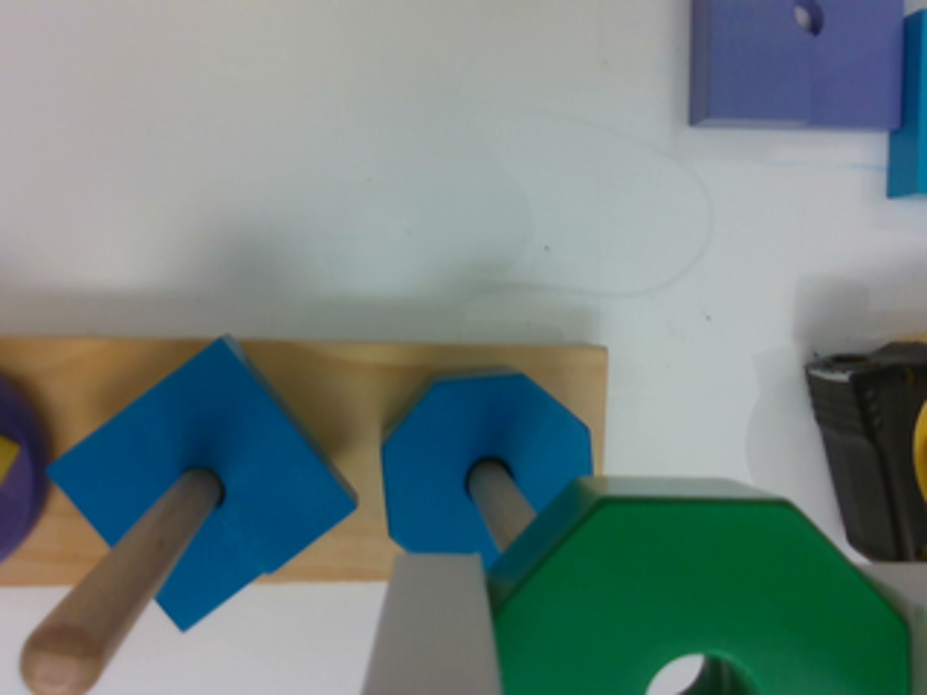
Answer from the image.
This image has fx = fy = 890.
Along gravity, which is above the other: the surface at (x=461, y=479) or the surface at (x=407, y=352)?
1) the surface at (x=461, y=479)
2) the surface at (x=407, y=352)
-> 1)
